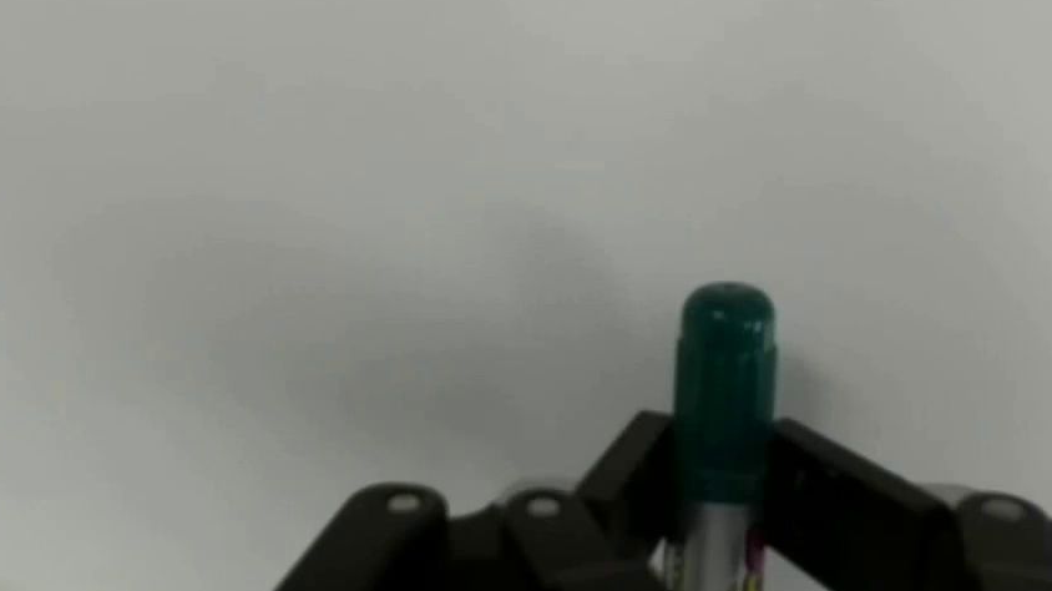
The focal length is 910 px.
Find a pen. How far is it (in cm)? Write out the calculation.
Pixel: (724, 389)
Edges: (678, 467), (765, 472)
Size in the image = √((765 - 678)² + (472 - 467)²) = 87 px
Physical size ≈ 1.4 cm
Depth = focal length · physical size / size in the image = 910 · 1.4 / 87 = 14.6 cm
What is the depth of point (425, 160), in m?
0.181
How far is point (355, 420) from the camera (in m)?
0.193
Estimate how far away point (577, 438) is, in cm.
19.0
